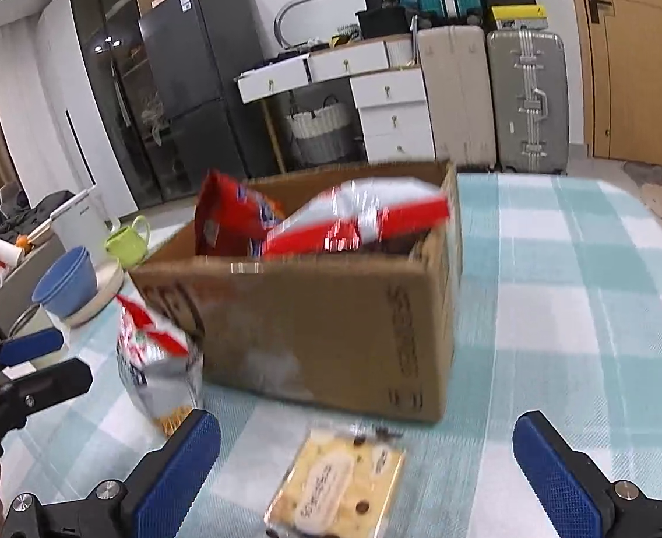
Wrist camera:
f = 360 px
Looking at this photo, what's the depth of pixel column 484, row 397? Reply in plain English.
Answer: That's 7.4 in.
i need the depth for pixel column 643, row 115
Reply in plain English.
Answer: It's about 51.4 in away.
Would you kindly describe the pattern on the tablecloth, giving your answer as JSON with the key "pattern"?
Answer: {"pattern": "checked"}
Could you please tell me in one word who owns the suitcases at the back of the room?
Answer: Unknown
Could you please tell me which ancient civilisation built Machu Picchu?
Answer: The Inca
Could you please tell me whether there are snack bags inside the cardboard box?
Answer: Yes, there are.
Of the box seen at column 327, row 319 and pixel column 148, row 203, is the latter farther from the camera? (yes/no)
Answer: Yes
